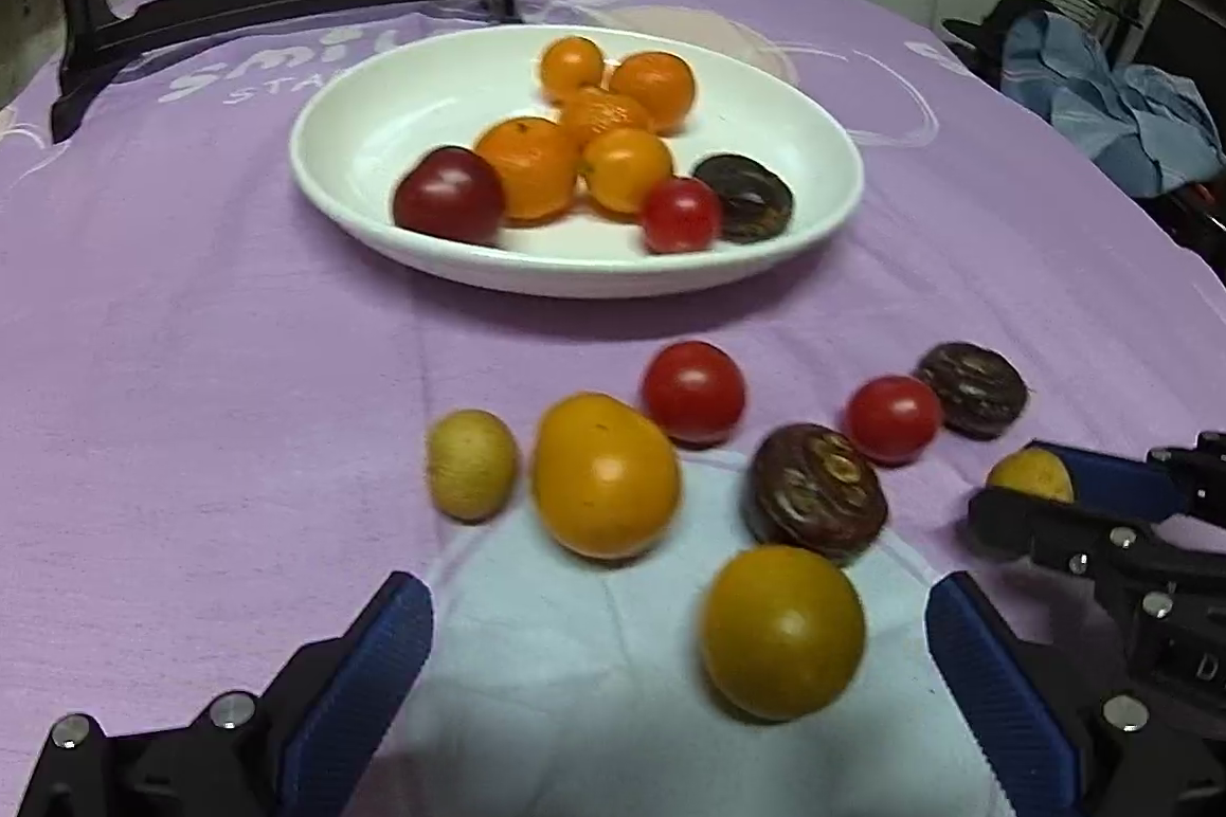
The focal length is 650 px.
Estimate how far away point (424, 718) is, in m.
0.13
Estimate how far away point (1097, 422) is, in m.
0.23
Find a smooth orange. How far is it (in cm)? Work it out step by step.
Location: (602, 471)
Edges: (535, 442), (671, 518)
Size in pixels = √((671 - 535)² + (518 - 442)²) = 156 px
Actual size ≈ 3.7 cm
Distance from the camera = focal length · actual size / size in pixels = 650 · 3.7 / 156 = 15.4 cm
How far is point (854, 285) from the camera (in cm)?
26.6
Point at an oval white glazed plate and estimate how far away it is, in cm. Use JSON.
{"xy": [414, 98], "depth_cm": 29.4}
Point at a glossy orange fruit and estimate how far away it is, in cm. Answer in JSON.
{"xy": [532, 156], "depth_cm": 22.3}
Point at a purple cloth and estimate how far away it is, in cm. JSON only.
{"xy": [132, 404], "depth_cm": 15.8}
